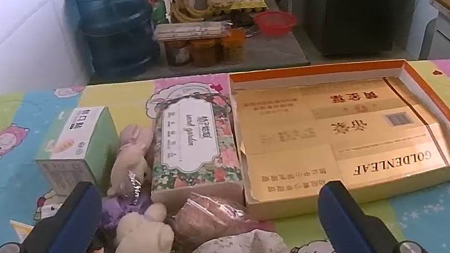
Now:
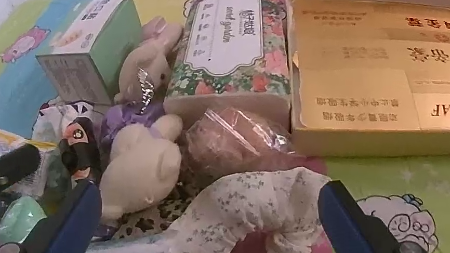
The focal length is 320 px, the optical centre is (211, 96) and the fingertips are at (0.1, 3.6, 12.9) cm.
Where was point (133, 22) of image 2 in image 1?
[111, 128]
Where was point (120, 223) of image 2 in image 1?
out of view
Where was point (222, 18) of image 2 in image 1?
[184, 125]
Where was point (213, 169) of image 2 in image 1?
[195, 238]
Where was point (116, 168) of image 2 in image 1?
[124, 246]
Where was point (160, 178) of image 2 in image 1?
[161, 249]
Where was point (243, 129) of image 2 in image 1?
[213, 209]
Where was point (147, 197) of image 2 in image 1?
out of view
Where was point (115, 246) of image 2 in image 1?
out of view
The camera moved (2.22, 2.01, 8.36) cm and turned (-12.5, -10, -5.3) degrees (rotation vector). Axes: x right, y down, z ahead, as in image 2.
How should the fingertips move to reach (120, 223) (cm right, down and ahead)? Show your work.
Same point in image 1: out of view, so can't triangulate
Depth by eye ≈ 18.6 cm
Right of the camera ≈ -5.8 cm
Down from the camera ≈ 8.1 cm
Offset = (right, down, depth) - fingertips = (-5.8, 8.1, 18.6) - (0.1, 3.6, 12.9) = (-5.9, 4.5, 5.7) cm
If I closed now, would that point be between the fingertips? no
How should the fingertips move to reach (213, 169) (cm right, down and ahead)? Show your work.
Same point in image 1: (195, 238)
Lens distortion: too large to triangulate
Depth by eye ≈ 18.0 cm
Right of the camera = (x - centre x) × depth / focal length = (213 - 211) × 18.0 / 320 = 0.1 cm
Down from the camera = (y - centre y) × depth / focal length = (169 - 96) × 18.0 / 320 = 4.1 cm
Offset = (right, down, depth) - fingertips = (0.1, 4.1, 18.0) - (0.1, 3.6, 12.9) = (0.0, 0.5, 5.1) cm
If I closed now, would that point be between the fingertips? no
